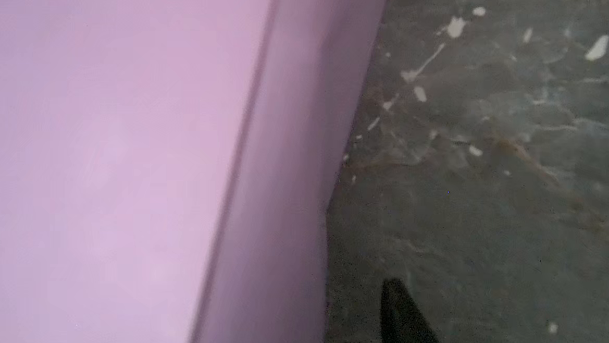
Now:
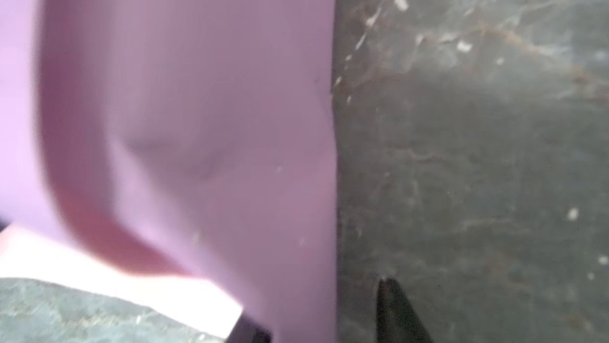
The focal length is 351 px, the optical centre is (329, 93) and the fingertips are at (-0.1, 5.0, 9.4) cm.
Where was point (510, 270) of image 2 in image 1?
out of view
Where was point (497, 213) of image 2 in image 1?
[484, 316]
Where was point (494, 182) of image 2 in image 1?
[485, 286]
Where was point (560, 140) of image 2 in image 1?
[551, 258]
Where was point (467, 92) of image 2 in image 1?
[471, 195]
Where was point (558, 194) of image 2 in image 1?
[541, 308]
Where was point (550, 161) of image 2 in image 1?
[539, 275]
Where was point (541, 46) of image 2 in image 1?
[546, 167]
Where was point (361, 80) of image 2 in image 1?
[369, 162]
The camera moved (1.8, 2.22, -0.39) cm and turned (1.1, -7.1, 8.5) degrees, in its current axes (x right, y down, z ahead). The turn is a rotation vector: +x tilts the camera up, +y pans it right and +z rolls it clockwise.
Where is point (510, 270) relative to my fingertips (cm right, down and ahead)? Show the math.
Match in image 1: out of view, so can't triangulate
Depth ≈ 9.4 cm
Right of the camera ≈ 4.9 cm
Down from the camera ≈ 4.4 cm
From the fingertips = (right, down, depth) - fingertips = (4.9, 4.4, 9.4) - (-0.1, 5.0, 9.4) = (5.0, -0.6, 0.0) cm
Would the fingertips close on that exact spot? maybe
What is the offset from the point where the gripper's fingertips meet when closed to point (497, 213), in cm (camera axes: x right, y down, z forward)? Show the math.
Match in image 1: (484, 316)
Lens distortion: small
Corrected for the turn = (484, 316) rotated by (-1.1, 7.1, -8.5) degrees = (577, 311)
Disparity in y = 311 - 213 = 98 px
Pixels from centre = 311 - 93 = 218 px
Depth = (focal length × move down - pixels from centre × move ahead) / disparity = (351 × 2.22 - 218 × (-0.39)) / 98 = (779.22 - (-85.02)) / 98 = 864.24 / 98 = 8.8 cm
Right of the camera ≈ 4.2 cm
Down from the camera ≈ 2.8 cm
From the fingertips = (right, down, depth) - fingertips = (4.2, 2.8, 8.8) - (-0.1, 5.0, 9.4) = (4.3, -2.2, -0.6) cm
Would the fingertips close on that exact spot? no
